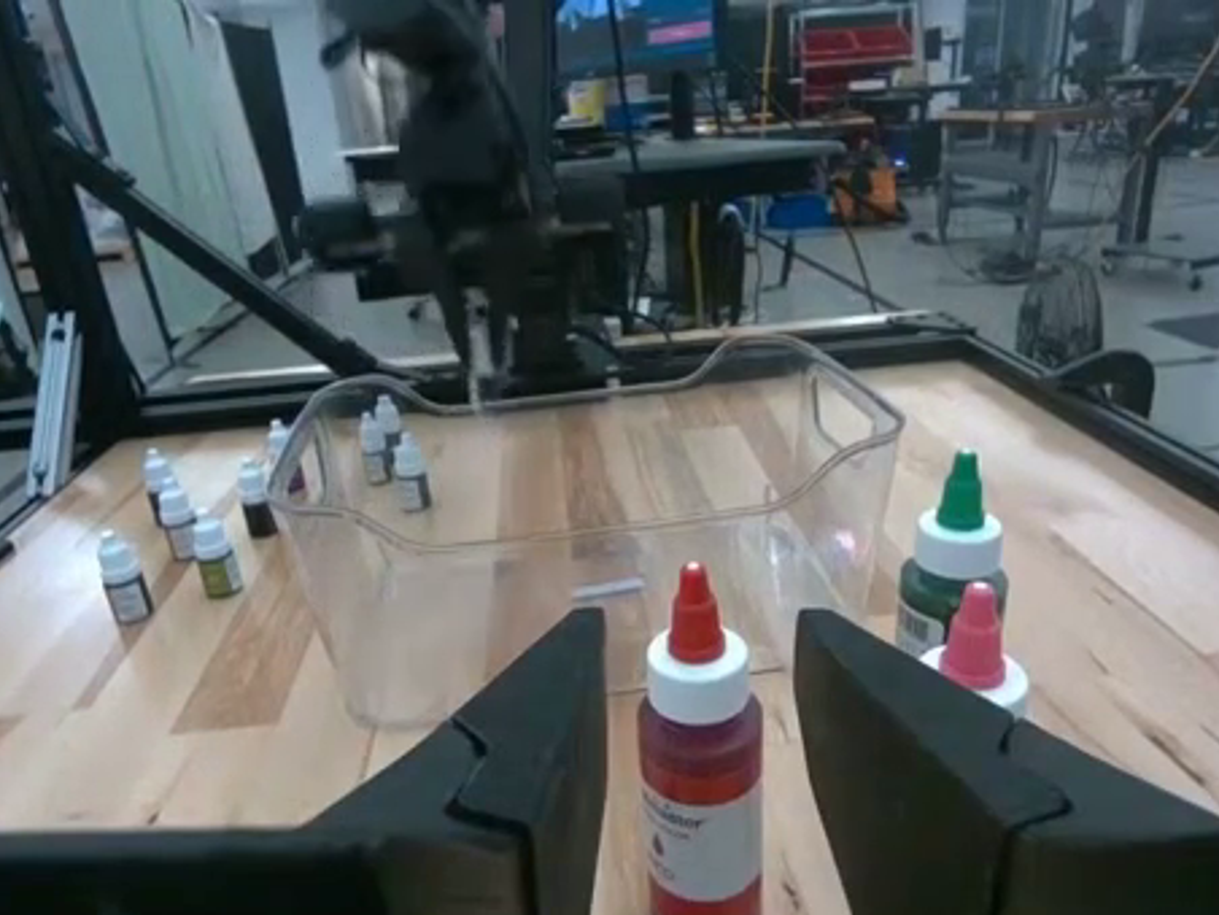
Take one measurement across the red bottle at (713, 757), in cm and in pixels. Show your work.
Physical size ≈ 3.3 cm
Edges: (640, 757), (761, 757)
Size in the image = 761 − 640 = 121 px
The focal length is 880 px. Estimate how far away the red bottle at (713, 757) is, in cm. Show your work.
Distance = focal length × physical size ÷ size in the image = 880 × 3.3 ÷ 121 = 24.0 cm
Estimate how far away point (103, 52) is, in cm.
340.0
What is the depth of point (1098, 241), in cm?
315.7
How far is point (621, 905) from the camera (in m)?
0.278
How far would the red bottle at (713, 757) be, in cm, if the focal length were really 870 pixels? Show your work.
Distance = focal length × physical size ÷ size in the image = 870 × 3.3 ÷ 121 = 23.7 cm
